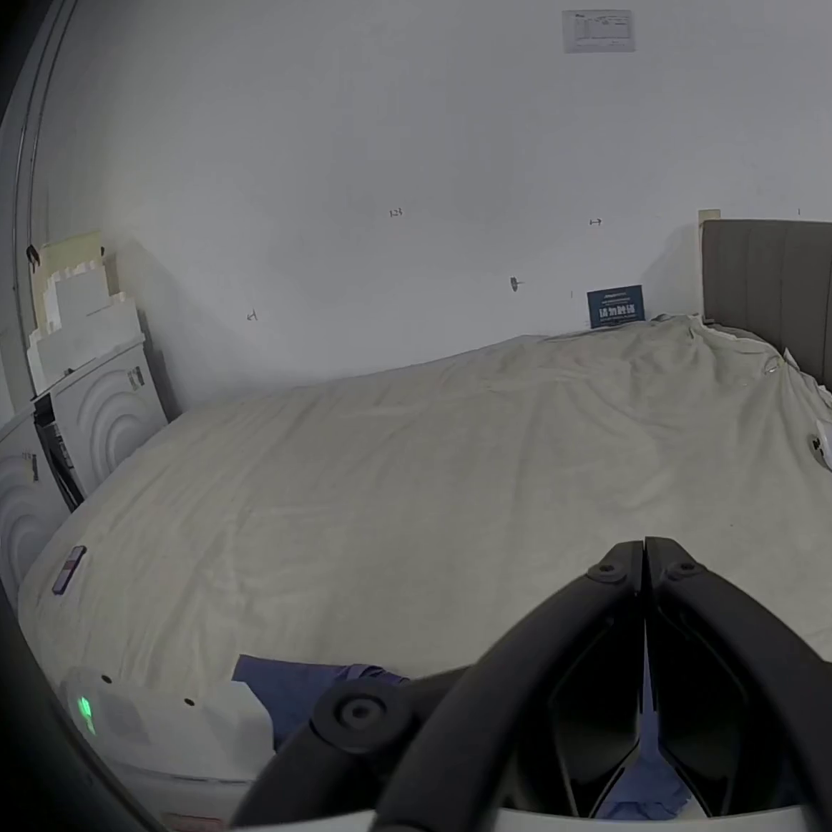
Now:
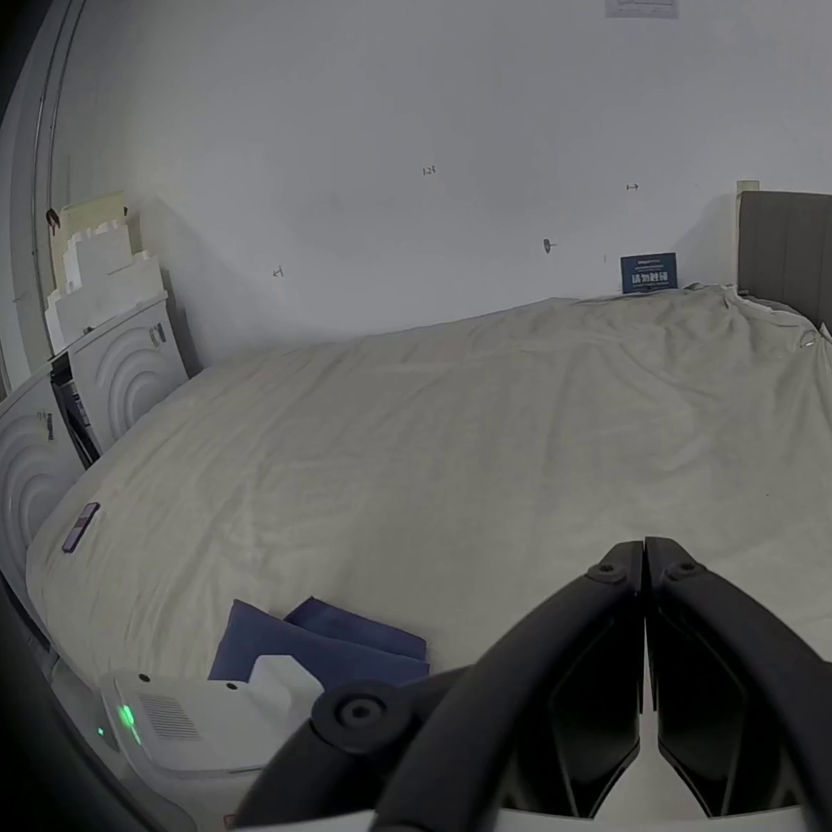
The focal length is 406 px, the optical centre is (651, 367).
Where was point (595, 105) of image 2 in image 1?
[556, 142]
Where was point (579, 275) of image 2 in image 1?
[546, 312]
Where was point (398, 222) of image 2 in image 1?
[368, 265]
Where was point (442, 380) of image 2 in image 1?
[413, 423]
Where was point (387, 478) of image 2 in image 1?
[362, 523]
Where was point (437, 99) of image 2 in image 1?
[402, 140]
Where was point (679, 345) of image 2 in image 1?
[645, 378]
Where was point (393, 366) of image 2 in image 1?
[366, 410]
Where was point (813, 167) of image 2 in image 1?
[773, 192]
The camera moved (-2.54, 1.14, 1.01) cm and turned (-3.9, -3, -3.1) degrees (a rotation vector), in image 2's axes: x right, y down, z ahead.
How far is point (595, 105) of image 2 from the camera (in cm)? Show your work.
Same point in image 1: (556, 142)
Lens distortion: too large to triangulate
Depth by eye ≈ 102.2 cm
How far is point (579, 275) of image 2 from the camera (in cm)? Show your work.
Same point in image 1: (546, 312)
Lens distortion: small
With the camera's turn undone = (546, 312) rotated by (3.9, 3, 3.1) degrees = (571, 279)
Parallax in x = 571 - 579 = -8 px, too small to triangulate
Depth by eye ≈ 122.0 cm
